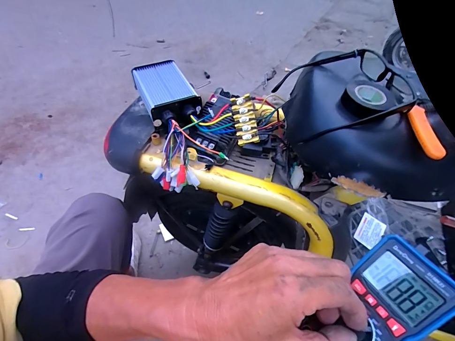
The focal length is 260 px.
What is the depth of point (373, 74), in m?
0.34
